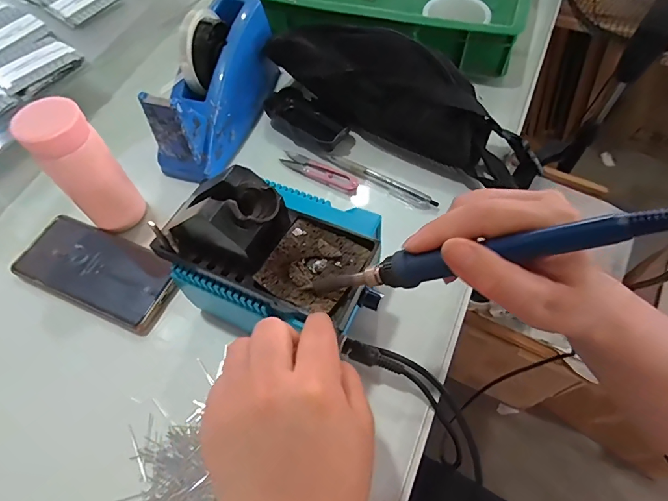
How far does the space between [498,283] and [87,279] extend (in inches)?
14.66

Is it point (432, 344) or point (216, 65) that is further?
point (216, 65)

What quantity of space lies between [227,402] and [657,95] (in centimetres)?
135.9

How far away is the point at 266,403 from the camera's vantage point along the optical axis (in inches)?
7.24

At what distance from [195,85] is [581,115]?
1.236 meters

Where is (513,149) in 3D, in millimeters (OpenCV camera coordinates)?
(210, -118, 473)

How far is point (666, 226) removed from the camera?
165 millimetres

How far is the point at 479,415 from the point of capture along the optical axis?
101.9cm

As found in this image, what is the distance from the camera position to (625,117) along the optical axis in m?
1.200

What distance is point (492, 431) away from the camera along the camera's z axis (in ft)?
3.272

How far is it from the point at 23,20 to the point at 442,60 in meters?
0.497

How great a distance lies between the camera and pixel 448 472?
494 mm

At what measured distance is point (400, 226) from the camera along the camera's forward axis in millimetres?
451

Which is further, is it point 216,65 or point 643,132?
point 643,132

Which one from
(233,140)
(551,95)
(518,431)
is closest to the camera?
(233,140)

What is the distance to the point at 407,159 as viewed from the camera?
48.1 centimetres

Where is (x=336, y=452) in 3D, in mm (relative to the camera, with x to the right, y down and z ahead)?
(1, 90, 180)

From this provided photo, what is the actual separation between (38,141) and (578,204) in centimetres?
106.8

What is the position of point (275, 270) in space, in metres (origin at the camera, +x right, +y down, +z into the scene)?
(-0.043, 0.015, 0.293)

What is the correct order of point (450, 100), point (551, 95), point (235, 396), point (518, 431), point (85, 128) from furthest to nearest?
point (551, 95) > point (518, 431) > point (450, 100) > point (85, 128) > point (235, 396)

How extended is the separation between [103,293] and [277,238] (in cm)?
19.9

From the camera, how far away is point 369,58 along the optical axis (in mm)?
441

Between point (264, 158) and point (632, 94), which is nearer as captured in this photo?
point (264, 158)
